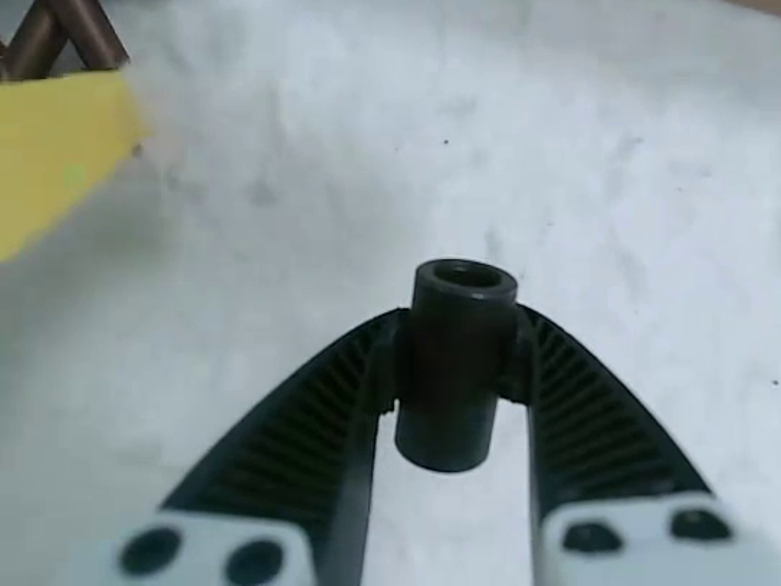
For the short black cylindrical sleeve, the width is 1.9 cm.
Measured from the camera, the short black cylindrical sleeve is 11.8 cm away.
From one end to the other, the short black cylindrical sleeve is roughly 4.0 cm.
